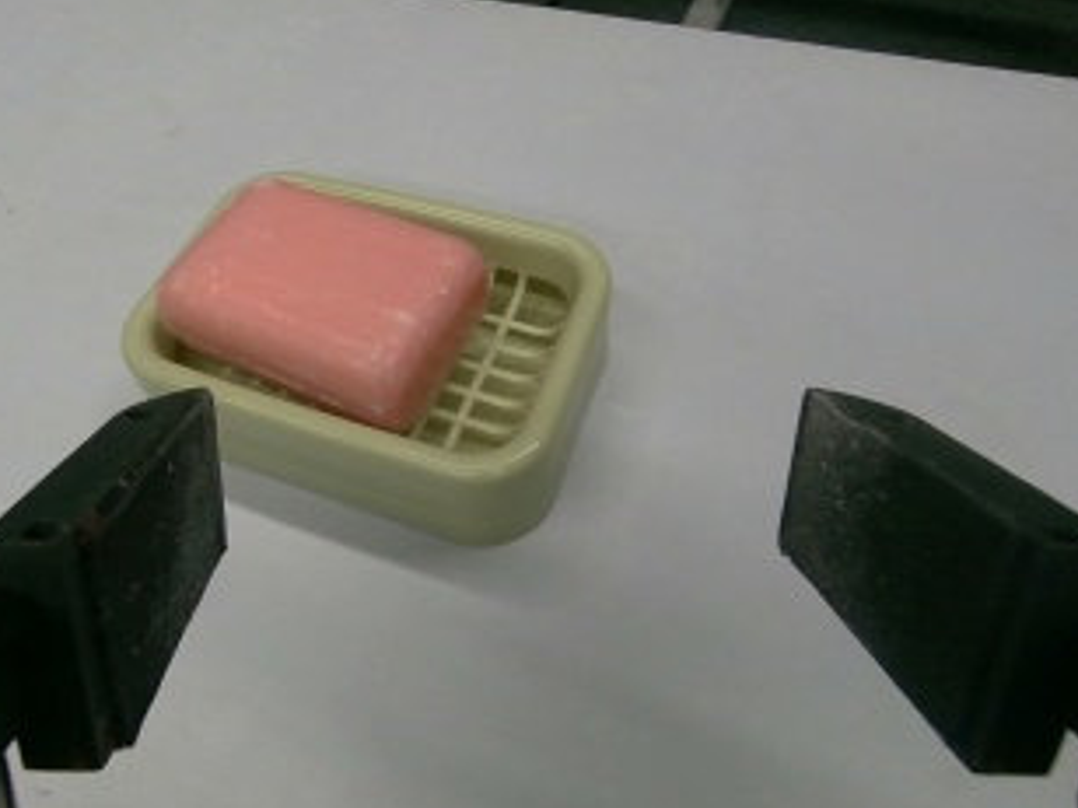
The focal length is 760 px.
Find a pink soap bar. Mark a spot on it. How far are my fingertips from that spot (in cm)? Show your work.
Where the fingertips would meet: at (499, 449), depth ≈ 11.2 cm
Pink soap bar: at (323, 292), depth ≈ 19.0 cm
Forward = object depth − fingertip depth = 19.0 − 11.2 = 7.8 cm
Right of the fingertips ≈ -3.8 cm
Down from the fingertips ≈ -3.5 cm
Distance = √(forward² + right² + down²) = √(7.8² + (-3.8)² + (-3.5)²) = 9.4 cm
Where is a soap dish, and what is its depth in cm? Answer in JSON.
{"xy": [463, 477], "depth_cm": 17.3}
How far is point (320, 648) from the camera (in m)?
0.186
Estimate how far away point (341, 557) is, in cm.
19.9
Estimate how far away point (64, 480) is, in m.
0.075
